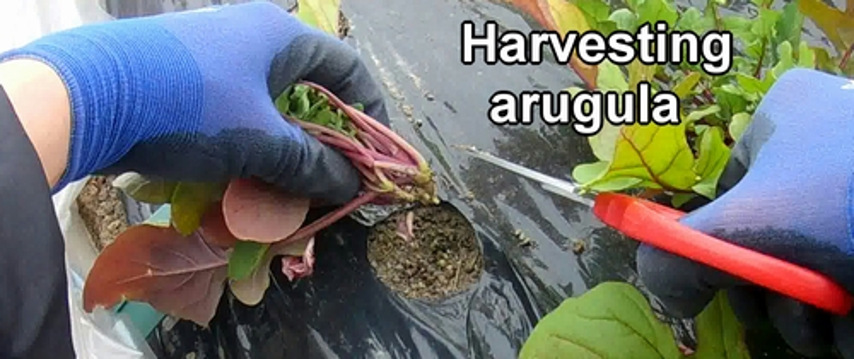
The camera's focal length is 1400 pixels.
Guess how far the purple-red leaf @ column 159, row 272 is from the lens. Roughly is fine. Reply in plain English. I'd say 867 millimeters.
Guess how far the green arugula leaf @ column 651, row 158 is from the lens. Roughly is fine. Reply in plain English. I'd say 749 millimeters.
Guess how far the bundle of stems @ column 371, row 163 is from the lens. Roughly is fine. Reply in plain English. I'd say 861 millimeters.
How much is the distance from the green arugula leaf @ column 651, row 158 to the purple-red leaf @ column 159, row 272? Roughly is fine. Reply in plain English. The distance is about 316 millimeters.
